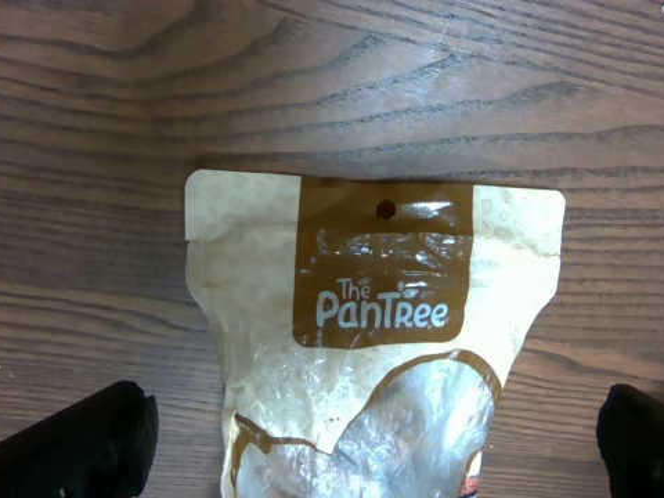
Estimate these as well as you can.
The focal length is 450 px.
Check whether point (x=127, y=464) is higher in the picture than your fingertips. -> No.
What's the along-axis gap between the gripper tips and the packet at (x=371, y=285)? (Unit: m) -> Still 0.079 metres.
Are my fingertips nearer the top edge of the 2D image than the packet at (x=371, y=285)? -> No.
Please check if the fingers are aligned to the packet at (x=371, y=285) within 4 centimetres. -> Yes.
